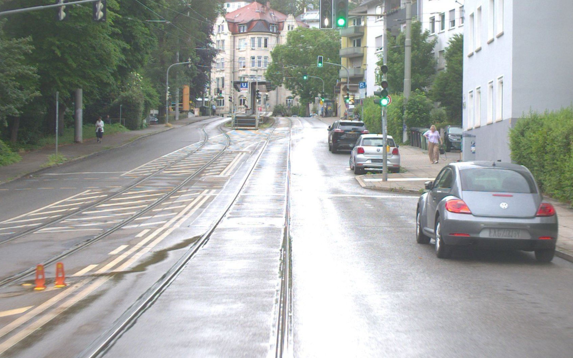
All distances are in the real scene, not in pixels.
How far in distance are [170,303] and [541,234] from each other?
22.6 feet

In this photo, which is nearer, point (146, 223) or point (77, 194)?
point (146, 223)

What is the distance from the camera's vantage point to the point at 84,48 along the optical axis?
55.3m

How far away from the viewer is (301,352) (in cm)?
909

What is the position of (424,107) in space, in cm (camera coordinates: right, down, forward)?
(785, -404, 6603)

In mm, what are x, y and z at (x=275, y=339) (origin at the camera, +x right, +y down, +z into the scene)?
(-97, 1353, 9789)

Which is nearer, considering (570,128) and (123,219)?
(123,219)

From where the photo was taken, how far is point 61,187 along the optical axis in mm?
35376

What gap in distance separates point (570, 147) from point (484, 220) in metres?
13.0

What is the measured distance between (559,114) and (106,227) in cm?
1569

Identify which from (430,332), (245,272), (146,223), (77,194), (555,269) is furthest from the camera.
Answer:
(77,194)

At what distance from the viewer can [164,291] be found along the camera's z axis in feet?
43.1

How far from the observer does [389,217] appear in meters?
25.4

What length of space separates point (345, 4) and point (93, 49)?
24.5 m

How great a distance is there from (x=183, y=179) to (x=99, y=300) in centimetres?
2601

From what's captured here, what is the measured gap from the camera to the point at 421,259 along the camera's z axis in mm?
17152

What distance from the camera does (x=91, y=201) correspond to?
29766 millimetres

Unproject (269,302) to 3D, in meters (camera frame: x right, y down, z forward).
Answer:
(-0.18, 1.29, 12.16)

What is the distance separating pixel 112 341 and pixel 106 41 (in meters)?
46.8

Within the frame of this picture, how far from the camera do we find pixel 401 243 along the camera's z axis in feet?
64.5

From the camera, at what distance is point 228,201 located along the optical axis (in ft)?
97.8

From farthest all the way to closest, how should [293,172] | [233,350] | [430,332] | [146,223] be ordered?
[293,172] → [146,223] → [430,332] → [233,350]

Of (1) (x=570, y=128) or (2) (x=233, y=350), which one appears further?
(1) (x=570, y=128)
